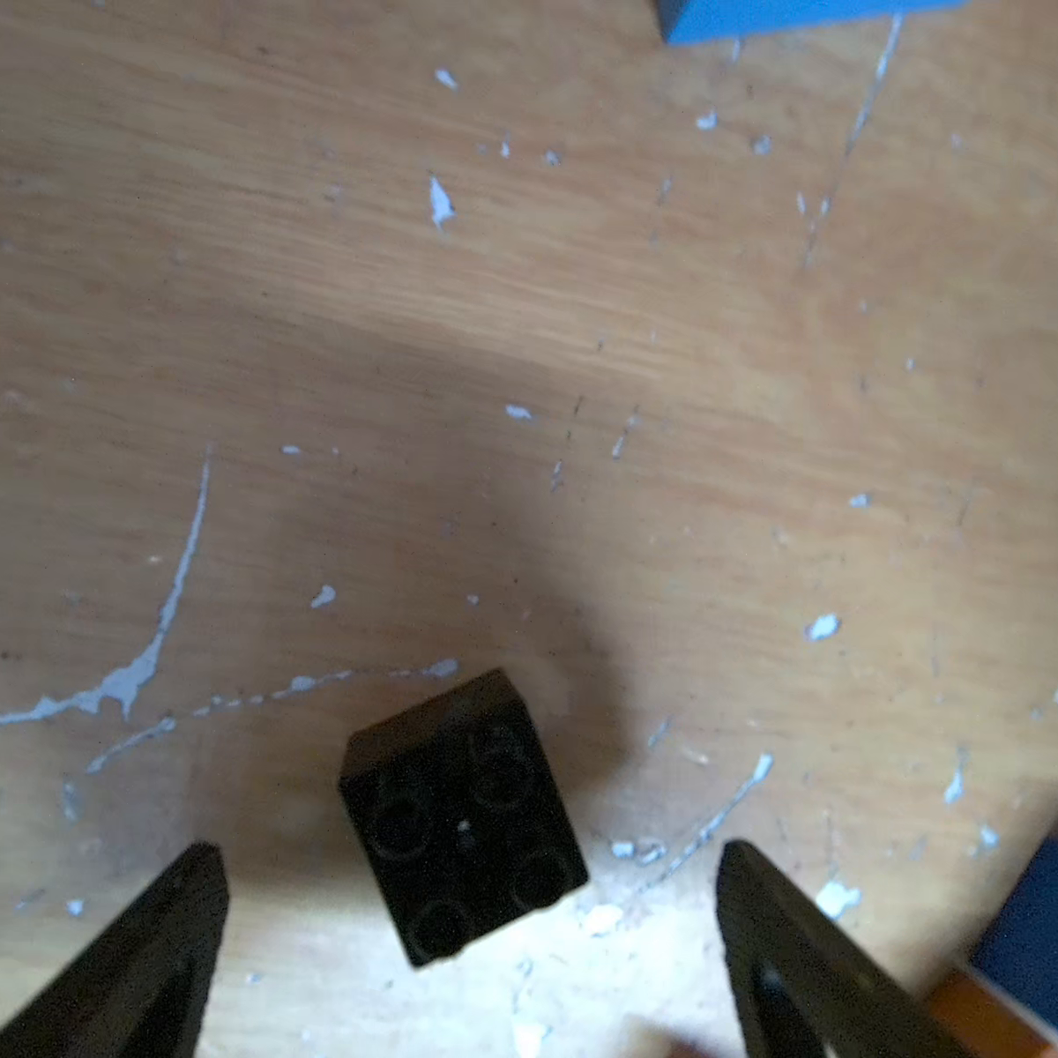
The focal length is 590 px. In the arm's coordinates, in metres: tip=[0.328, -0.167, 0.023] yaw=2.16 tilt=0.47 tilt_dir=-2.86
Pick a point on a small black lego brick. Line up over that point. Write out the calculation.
Small black lego brick: pixel (461, 815)
Spot straight below the gripper: (456, 870)
Offset right in the picture ~ 0.000 m
Offset up in the picture ~ 0.011 m
Picture right, in the arm's axes = (cos(yaw), sin(yaw)) = (cos(2.16), sin(2.16)) = (-0.556, 0.831)
Picture up, in the arm's axes = (-sin(yaw), cos(yaw)) = (-0.831, -0.556)
Move = offset right * picture right + offset up * picture up = 0.000 * (-0.556, 0.831) + 0.011 * (-0.831, -0.556) = (-0.009, -0.006) m
Target = tip + move = (0.328, -0.167) + (-0.009, -0.006) = (0.319, -0.173) m
Distance to move = sqrt((-0.009)**2 + (-0.006)**2) = 0.011 m
Lined up before the move (within 0.02 m)? 0.011 < 0.02, so yes
